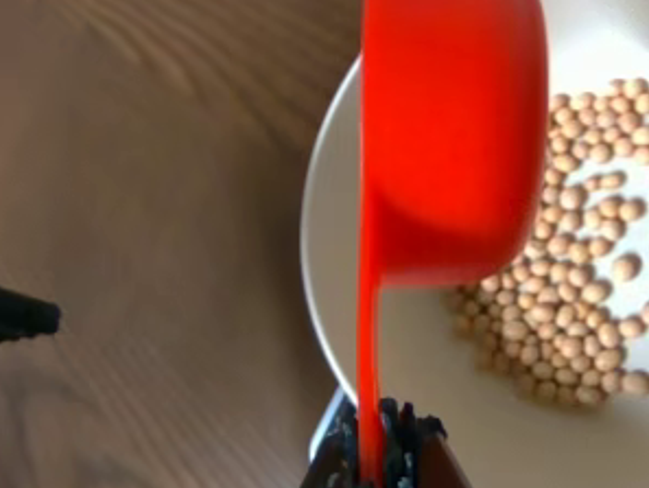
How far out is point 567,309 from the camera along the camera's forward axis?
22.9 centimetres

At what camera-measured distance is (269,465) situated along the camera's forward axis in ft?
1.100

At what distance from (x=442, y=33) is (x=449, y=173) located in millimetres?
19

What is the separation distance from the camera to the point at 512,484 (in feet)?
0.596

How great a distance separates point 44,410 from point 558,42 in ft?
1.171

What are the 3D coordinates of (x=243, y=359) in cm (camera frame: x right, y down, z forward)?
(-4.0, 5.7, 35.7)

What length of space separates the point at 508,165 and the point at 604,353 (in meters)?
0.146

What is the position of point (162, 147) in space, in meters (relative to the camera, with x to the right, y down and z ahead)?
(-0.095, -0.057, 0.426)

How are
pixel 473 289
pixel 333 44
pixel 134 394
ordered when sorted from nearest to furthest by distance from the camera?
pixel 473 289
pixel 333 44
pixel 134 394

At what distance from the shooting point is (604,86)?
240mm

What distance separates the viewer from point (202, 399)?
1.205ft

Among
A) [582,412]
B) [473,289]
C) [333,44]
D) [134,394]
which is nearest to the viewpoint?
[582,412]

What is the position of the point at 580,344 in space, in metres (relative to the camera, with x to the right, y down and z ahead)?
(0.083, 0.032, 0.225)

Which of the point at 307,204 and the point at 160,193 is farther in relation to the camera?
the point at 160,193

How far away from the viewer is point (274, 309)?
353 millimetres

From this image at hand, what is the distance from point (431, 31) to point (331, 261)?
5.38 inches

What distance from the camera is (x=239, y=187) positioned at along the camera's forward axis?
384 millimetres

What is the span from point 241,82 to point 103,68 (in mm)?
128

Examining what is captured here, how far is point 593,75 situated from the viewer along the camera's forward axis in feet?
0.788

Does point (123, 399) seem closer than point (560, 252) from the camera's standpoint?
No

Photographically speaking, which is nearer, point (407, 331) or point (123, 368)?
point (407, 331)

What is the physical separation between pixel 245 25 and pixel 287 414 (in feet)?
0.728

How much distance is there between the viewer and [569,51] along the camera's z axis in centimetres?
23.6
